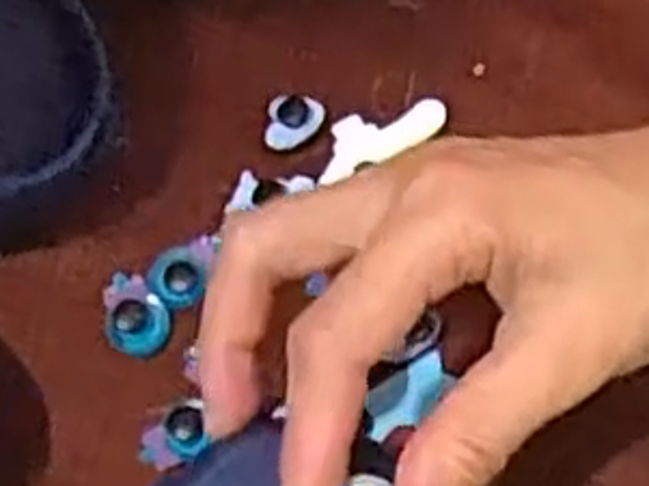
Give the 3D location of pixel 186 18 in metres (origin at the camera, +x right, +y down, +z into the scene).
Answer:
(-0.047, -0.077, 0.464)

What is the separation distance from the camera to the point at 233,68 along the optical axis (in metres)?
0.455

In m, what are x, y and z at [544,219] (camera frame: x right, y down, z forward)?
(0.048, -0.005, 0.295)

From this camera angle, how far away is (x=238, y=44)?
0.457 m

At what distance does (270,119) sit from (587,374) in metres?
0.169

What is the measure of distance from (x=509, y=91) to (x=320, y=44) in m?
0.065

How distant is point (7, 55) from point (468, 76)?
0.149 m

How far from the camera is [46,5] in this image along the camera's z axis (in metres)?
0.412

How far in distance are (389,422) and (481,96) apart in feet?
0.385

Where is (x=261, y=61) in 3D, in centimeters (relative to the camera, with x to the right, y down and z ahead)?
(-2.1, -6.1, 45.2)

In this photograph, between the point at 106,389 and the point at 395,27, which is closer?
the point at 106,389

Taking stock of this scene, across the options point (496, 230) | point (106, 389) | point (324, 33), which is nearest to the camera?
point (496, 230)

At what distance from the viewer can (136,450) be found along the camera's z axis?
395mm

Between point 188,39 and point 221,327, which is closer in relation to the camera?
point 221,327

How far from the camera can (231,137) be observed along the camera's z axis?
1.452ft

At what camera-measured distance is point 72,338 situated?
41.6cm

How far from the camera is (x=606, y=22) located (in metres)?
0.448

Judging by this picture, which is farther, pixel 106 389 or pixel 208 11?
pixel 208 11

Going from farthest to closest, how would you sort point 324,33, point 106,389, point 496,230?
point 324,33 > point 106,389 > point 496,230

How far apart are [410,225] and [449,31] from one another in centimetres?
17.1

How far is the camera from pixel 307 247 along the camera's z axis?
315mm

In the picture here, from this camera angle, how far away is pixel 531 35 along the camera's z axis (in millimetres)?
447

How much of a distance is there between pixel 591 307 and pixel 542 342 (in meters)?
0.014
